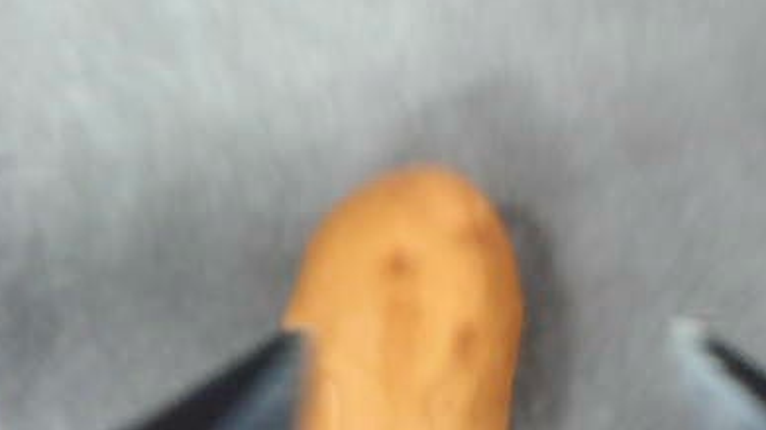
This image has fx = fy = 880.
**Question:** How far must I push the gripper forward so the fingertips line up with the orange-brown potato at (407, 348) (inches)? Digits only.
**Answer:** 2.5

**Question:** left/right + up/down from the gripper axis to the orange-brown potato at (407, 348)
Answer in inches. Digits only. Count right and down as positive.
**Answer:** (-0.9, 1.6)

